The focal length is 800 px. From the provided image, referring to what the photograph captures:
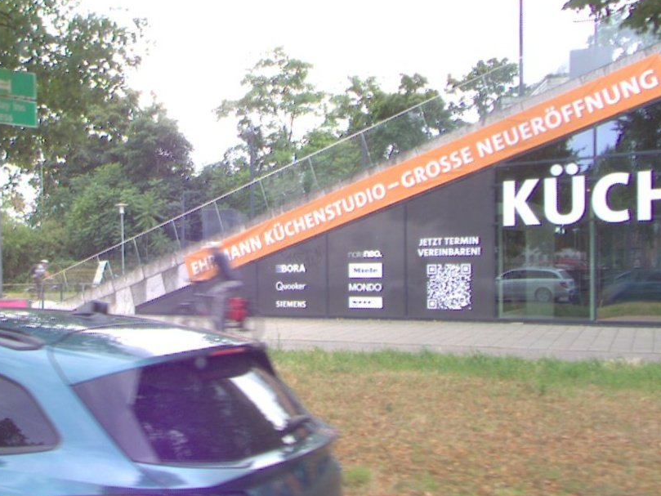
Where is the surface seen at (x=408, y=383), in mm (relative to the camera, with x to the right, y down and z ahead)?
(892, 1548, 9808)

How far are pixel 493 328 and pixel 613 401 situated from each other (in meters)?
9.01

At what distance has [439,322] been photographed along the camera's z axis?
19080 mm

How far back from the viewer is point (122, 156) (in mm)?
59616

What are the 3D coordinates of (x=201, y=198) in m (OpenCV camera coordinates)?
(-8.68, -3.18, 53.58)

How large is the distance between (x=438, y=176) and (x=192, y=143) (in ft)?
120

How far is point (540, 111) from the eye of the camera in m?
18.3

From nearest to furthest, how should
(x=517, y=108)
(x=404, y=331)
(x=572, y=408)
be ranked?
(x=572, y=408), (x=404, y=331), (x=517, y=108)

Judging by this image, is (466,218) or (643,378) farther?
(466,218)

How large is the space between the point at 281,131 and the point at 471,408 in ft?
152

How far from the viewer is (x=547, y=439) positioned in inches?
277

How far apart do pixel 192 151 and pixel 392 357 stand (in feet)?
154

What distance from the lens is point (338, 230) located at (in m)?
20.2

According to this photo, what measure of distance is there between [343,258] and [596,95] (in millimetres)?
6347

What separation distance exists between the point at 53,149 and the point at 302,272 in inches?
474

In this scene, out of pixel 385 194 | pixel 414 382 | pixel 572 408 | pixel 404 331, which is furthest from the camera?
pixel 385 194

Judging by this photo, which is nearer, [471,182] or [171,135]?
[471,182]

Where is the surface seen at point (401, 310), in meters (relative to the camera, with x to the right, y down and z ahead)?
(1.59, 1.44, 19.50)

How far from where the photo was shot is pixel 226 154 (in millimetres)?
54123

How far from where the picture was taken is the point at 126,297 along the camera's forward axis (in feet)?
75.2

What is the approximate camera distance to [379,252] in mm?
19781

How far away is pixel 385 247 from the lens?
1968 cm

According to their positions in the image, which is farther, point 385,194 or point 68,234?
point 68,234
